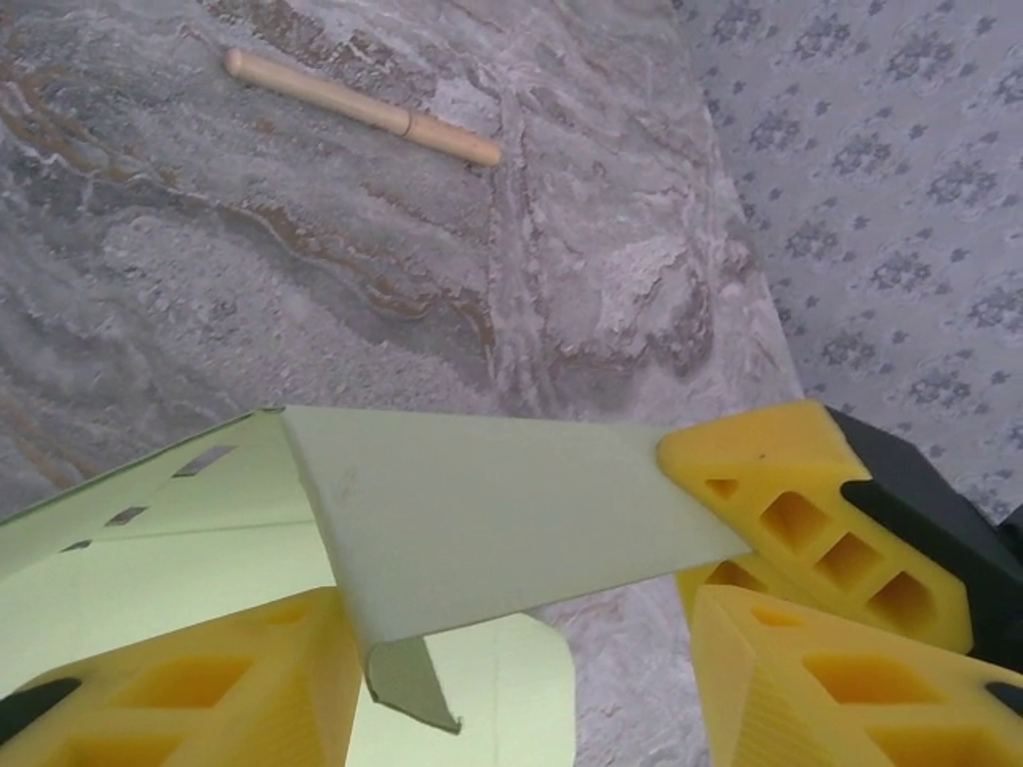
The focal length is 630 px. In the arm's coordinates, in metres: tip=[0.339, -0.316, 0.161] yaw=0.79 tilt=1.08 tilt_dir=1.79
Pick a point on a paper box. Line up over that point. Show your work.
Paper box: at (481, 512)
Going straight down, the gripper lands at: (528, 620)
Offset right in the picture: about -0.011 m
Offset up in the picture: about 0.014 m
Picture right, in the arm's axes = (cos(yaw), sin(yaw)) = (cos(0.79), sin(0.79)) = (0.704, 0.710)
Picture up, in the arm's axes = (-sin(yaw), cos(yaw)) = (-0.710, 0.704)
Move = offset right * picture right + offset up * picture up = -0.011 * (0.704, 0.710) + 0.014 * (-0.710, 0.704) = (-0.018, 0.002) m
New position = tip + move = (0.339, -0.316) + (-0.018, 0.002) = (0.321, -0.314) m
Distance to move = sqrt((-0.018)^2 + 0.002^2) = 0.018 m
Lined up before the move (within 0.02 m)? 0.018 < 0.02, so yes
